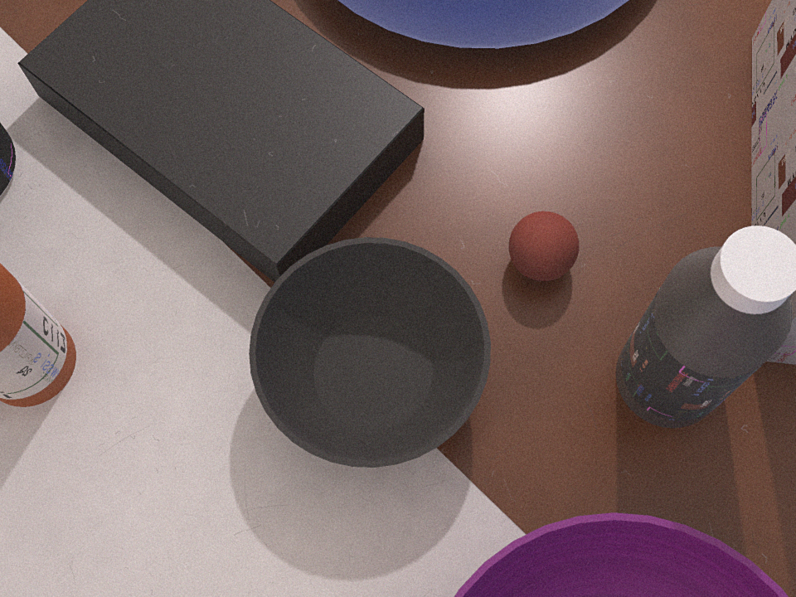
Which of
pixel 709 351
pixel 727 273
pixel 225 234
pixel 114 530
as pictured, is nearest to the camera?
pixel 727 273

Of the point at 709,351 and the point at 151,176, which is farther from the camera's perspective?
the point at 151,176

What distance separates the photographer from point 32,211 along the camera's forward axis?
543mm

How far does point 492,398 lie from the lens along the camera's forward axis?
502 millimetres

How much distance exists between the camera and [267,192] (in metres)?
0.507

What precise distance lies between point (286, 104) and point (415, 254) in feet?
0.363

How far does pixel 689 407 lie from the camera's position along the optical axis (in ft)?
1.505

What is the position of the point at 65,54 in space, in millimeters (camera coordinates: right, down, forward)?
(-177, -130, 538)

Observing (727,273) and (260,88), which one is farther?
(260,88)

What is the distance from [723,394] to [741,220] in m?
0.130

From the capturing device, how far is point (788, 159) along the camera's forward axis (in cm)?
48.2

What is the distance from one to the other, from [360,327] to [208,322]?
7.8 centimetres

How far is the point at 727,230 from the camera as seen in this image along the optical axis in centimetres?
53.2

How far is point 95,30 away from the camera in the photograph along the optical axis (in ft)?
1.782

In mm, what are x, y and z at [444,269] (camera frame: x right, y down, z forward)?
(22, -14, 482)

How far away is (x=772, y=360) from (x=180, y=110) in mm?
325

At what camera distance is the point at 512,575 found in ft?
1.430

